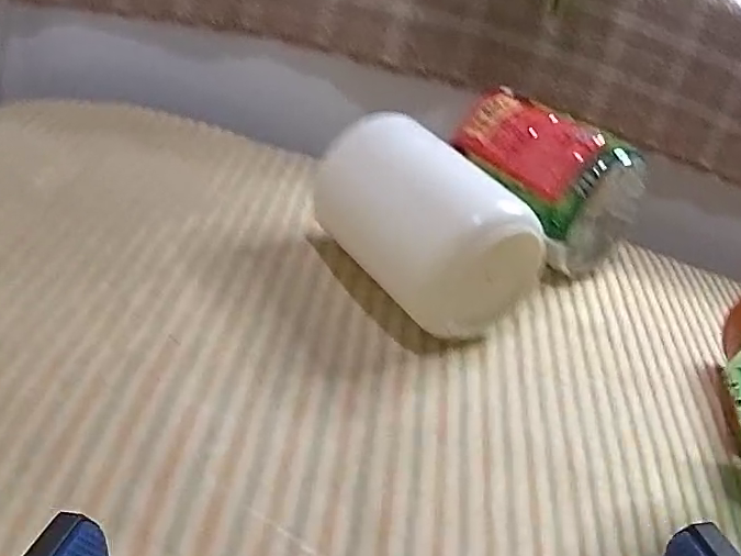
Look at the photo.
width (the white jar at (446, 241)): 6.7 cm
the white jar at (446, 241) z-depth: 26.9 cm
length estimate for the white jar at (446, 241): 11.3 cm
